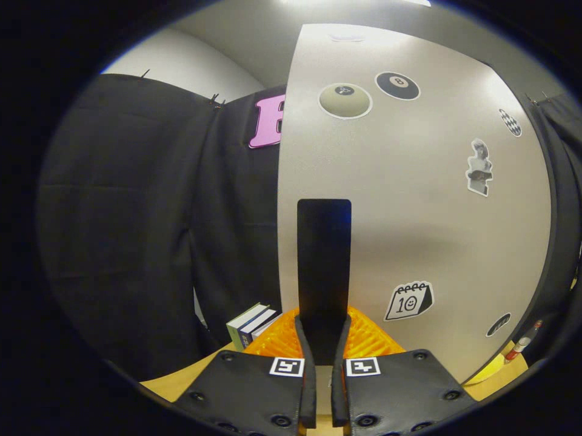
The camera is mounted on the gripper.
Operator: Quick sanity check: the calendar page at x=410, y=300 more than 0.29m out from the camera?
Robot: No
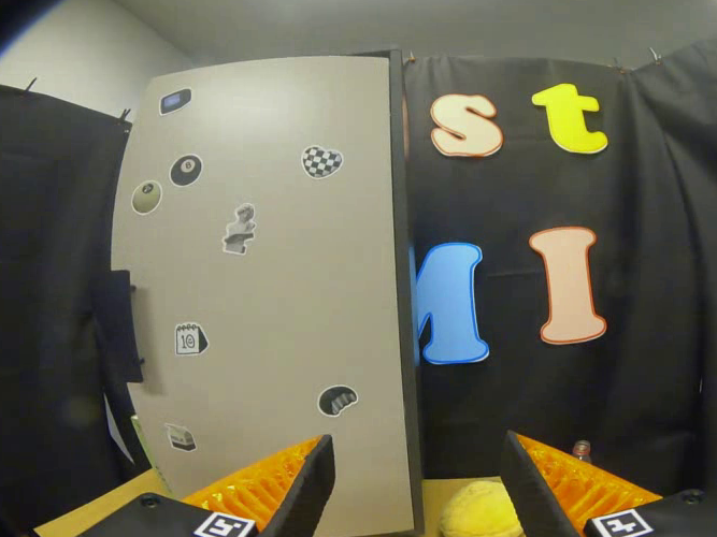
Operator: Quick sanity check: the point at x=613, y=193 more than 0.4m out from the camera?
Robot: Yes
